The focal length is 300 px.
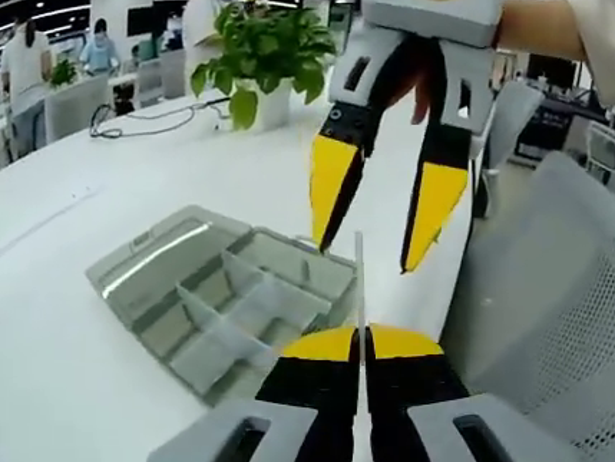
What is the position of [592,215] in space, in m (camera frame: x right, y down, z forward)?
(0.208, -0.003, 0.149)

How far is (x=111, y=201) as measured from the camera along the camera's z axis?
429 millimetres

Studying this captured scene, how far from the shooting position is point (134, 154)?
0.598m

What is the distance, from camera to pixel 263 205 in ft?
1.387

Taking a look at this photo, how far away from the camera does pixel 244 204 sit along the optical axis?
42.6 cm

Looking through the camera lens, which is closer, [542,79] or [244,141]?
[244,141]

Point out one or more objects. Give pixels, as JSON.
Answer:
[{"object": "clear divider", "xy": [359, 274]}]

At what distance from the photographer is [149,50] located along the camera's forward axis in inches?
114.62

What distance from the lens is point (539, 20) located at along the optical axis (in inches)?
6.24

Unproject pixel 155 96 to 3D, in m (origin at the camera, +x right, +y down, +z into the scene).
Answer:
(-1.451, -1.150, 2.337)

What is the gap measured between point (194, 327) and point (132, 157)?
51.0cm

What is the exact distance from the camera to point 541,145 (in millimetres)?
2185

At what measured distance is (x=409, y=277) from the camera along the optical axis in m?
0.302

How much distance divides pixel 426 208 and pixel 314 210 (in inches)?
1.92

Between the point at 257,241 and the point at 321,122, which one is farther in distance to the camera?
the point at 321,122

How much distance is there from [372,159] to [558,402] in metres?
0.511

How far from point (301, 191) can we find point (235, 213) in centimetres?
10.9
